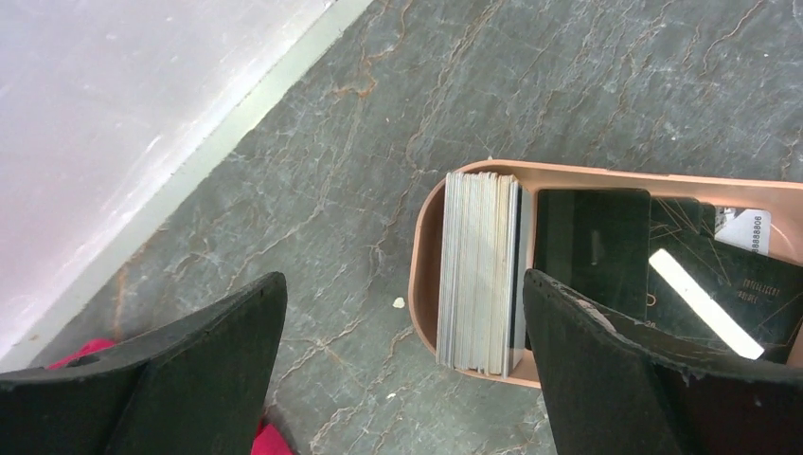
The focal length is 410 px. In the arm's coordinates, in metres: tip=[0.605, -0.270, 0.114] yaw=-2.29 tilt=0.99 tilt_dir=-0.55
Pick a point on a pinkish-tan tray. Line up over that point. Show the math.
Pinkish-tan tray: at (427, 248)
Going straight down, the gripper lands at: (433, 275)
Gap right in the picture ≈ -0.002 m
Gap up in the picture ≈ 0.013 m
Picture right, in the arm's axes = (cos(yaw), sin(yaw)) = (cos(-2.29), sin(-2.29)) = (-0.659, -0.752)
Picture up, in the arm's axes = (-sin(yaw), cos(yaw)) = (0.752, -0.659)
Move = gap right * picture right + gap up * picture up = -0.002 * (-0.659, -0.752) + 0.013 * (0.752, -0.659) = (0.011, -0.007) m
Target = tip + move = (0.605, -0.270) + (0.011, -0.007) = (0.616, -0.277) m
Distance to move = sqrt(0.011^2 + (-0.007)^2) = 0.013 m
Lined up to begin with (within 0.02 m)? 0.013 < 0.02, so yes
